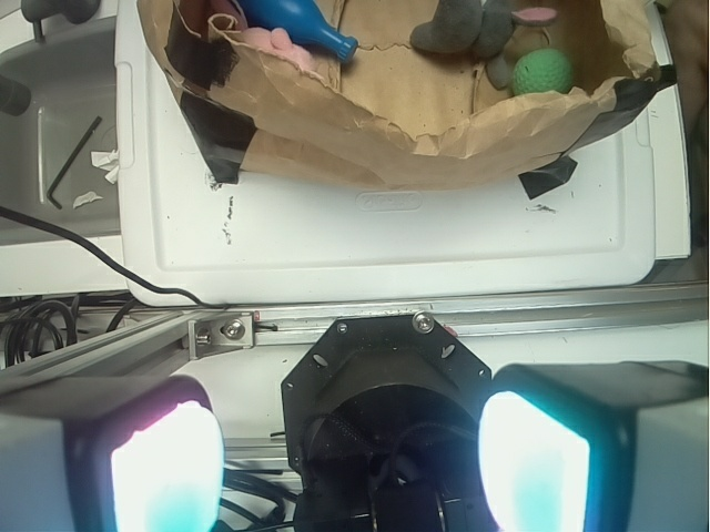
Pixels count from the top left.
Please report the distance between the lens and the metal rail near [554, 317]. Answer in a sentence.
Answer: The metal rail near [554, 317] sits about 283 mm away.
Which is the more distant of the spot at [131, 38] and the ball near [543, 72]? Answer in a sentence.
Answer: The spot at [131, 38] lies farther out.
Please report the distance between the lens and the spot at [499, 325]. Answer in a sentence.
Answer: The camera is 286 mm from the spot at [499, 325].
